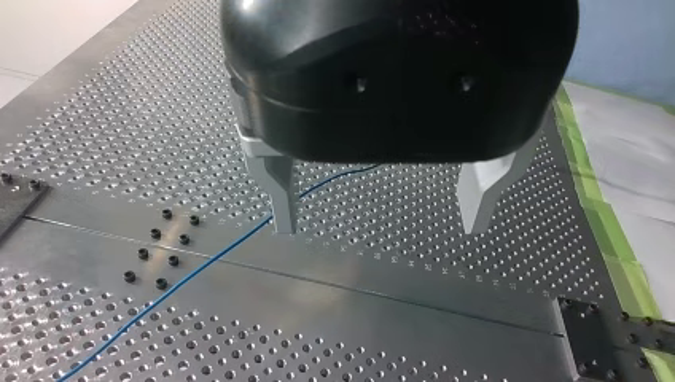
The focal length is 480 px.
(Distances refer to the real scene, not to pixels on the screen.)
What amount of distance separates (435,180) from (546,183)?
18.4 cm

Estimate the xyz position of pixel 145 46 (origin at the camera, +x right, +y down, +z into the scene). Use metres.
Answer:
(-0.319, -0.257, 0.786)

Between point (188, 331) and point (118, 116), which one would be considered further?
point (118, 116)

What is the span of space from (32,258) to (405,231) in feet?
1.28

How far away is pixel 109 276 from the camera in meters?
0.46

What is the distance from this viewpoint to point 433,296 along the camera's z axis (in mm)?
521

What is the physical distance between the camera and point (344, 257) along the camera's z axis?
0.54 m

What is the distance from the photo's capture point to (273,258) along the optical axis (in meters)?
0.51

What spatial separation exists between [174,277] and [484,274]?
34.0cm

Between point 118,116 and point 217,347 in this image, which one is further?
point 118,116

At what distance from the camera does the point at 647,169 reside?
2.746 feet

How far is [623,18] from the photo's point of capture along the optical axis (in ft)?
4.02

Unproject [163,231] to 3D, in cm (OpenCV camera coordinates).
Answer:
(-19.0, 2.7, 51.2)

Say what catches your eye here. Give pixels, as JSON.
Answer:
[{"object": "cable", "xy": [199, 269]}]

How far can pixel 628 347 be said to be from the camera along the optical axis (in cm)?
52.3

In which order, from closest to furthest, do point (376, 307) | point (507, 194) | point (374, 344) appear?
1. point (374, 344)
2. point (376, 307)
3. point (507, 194)

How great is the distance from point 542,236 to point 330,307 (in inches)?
12.51

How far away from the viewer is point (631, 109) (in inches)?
39.67
